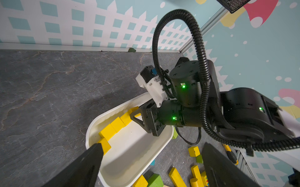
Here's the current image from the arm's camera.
left/right shift for the white bracket seen at (154,87) - right 0.7 centimeters
the white bracket seen at (154,87) approach depth from the fingertips - 15.8 centimeters
